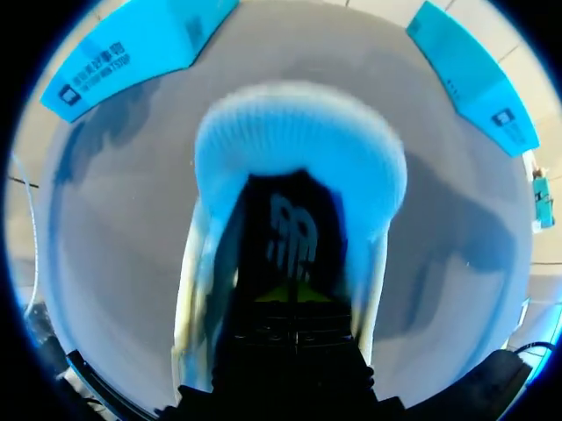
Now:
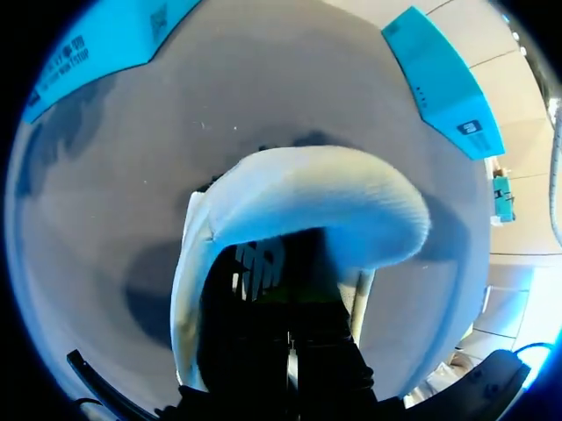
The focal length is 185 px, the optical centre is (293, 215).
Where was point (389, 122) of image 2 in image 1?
[423, 115]
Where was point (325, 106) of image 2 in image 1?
[358, 100]
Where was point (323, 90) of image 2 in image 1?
[355, 86]
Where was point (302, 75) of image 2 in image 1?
[333, 73]
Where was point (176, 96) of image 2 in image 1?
[217, 95]
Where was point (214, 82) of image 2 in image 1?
[251, 82]
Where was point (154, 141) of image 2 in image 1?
[197, 133]
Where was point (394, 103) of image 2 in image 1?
[427, 97]
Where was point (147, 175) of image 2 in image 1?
[190, 162]
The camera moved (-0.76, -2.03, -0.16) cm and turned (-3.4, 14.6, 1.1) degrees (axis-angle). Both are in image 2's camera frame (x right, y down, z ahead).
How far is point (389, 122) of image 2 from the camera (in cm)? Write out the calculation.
Same point in image 1: (423, 115)
Lens distortion: too large to triangulate
Estimated depth: about 20.0 cm
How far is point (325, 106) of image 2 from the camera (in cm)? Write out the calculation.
Same point in image 1: (358, 100)
Lens distortion: too large to triangulate
Estimated depth: about 16.6 cm
